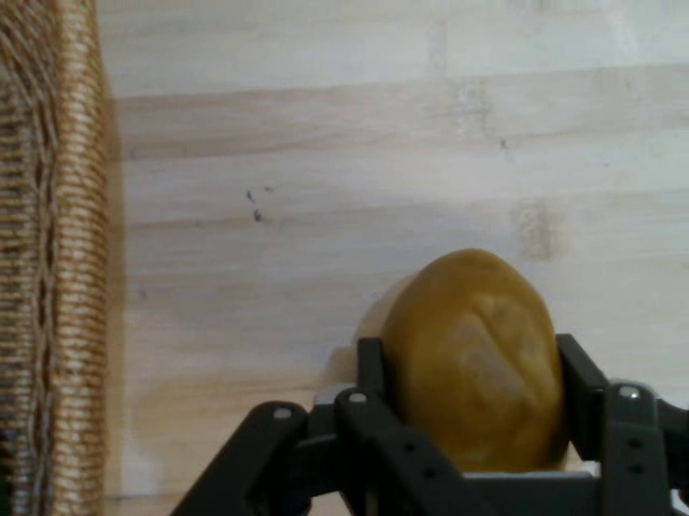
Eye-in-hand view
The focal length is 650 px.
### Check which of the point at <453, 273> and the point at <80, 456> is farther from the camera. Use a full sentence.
Of the pair the point at <453, 273> and the point at <80, 456>, the one farther out is the point at <453, 273>.

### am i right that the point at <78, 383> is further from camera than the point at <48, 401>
Nope.

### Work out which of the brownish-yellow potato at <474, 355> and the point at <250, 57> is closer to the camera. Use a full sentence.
In the depth comparison of the brownish-yellow potato at <474, 355> and the point at <250, 57>, the closer one is the brownish-yellow potato at <474, 355>.

